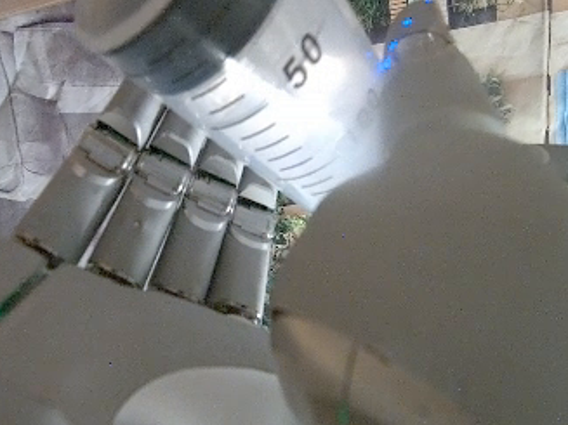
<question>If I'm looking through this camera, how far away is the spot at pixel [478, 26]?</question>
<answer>Depth: 62.3 centimeters.</answer>
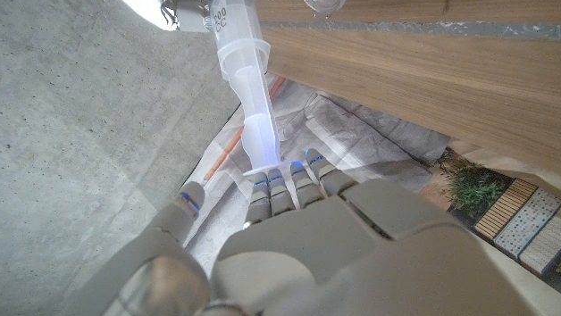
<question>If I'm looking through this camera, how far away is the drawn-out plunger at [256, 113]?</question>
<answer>Depth: 17.3 centimeters.</answer>
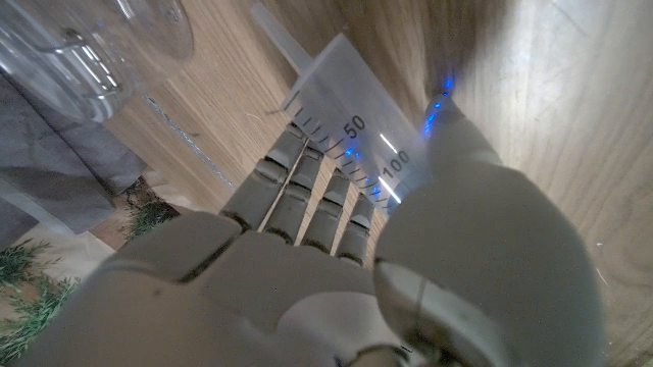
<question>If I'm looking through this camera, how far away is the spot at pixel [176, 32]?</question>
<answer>Depth: 17.5 centimeters.</answer>
